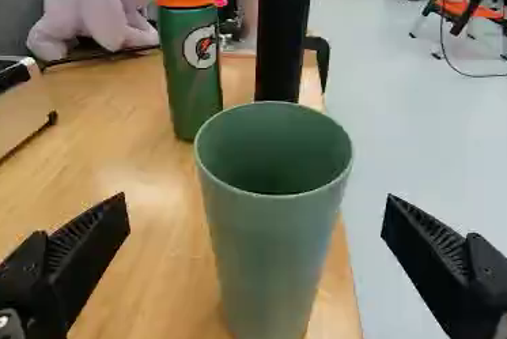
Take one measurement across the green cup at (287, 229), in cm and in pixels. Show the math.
Actual size ≈ 16.1 cm
Edges: (264, 103), (305, 328)
Size in pixels = sqrt((305 - 264)^2 + (328 - 103)^2) = 229 px
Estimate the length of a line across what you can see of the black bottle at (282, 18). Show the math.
Actual size ≈ 6.9 cm
Edges: (258, 17), (307, 21)
Size in pixels = sqrt((307 - 258)^2 + (21 - 17)^2) = 49 px
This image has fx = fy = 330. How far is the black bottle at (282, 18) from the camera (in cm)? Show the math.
Depth = focal length * actual size / size in pixels = 330 * 6.9 / 49 = 46.5 cm
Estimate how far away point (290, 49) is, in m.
0.480
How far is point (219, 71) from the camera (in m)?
0.449
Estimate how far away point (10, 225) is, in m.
0.336
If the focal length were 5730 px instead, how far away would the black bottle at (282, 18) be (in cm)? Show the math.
Depth = focal length * actual size / size in pixels = 5730 * 6.9 / 49 = 806.9 cm
